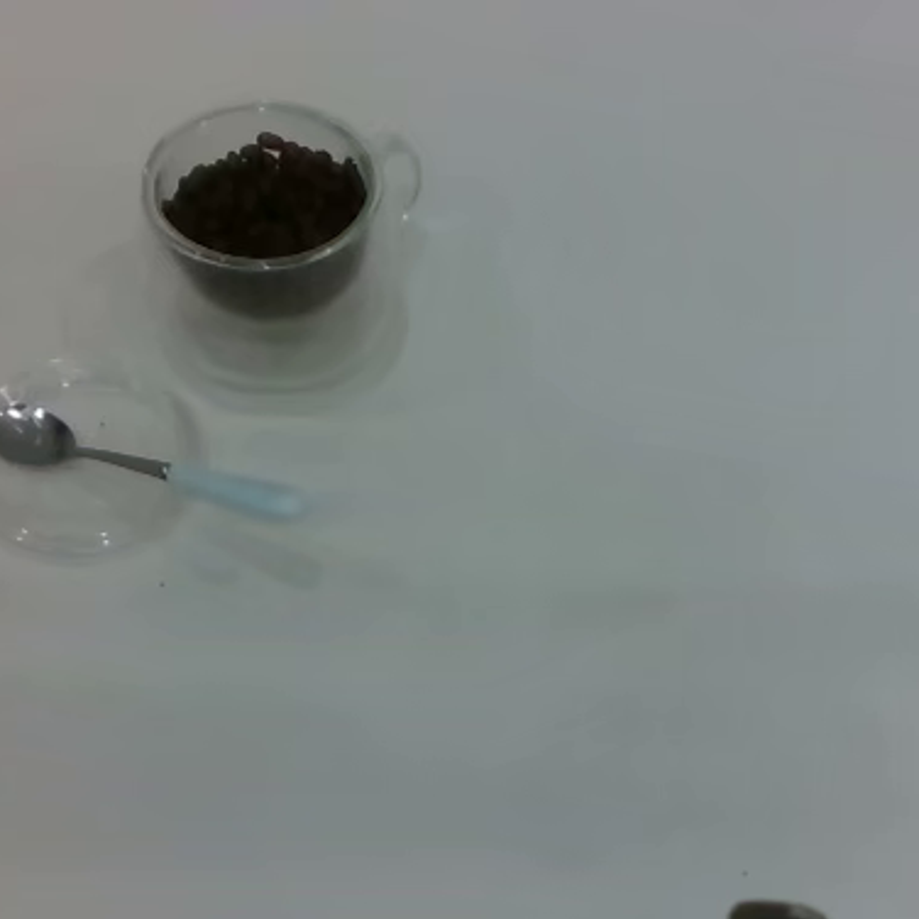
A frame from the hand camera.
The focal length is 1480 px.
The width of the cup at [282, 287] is 8.7 cm.
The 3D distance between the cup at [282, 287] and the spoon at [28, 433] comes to 11.6 cm.
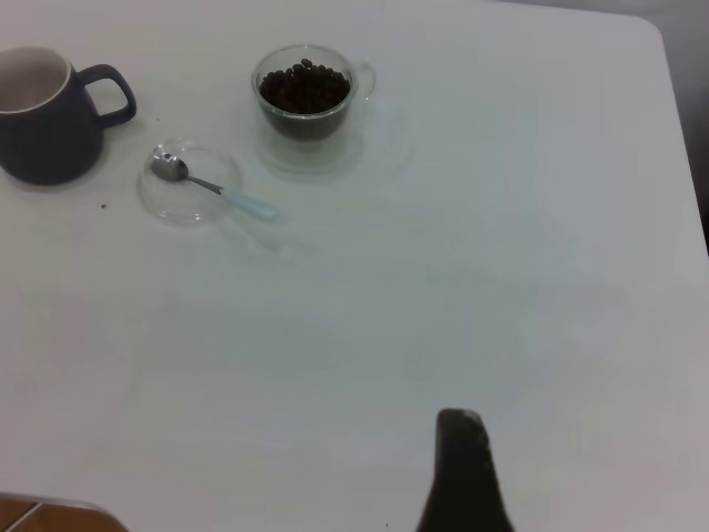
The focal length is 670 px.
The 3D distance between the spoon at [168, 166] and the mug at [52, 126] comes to 9.7 cm.
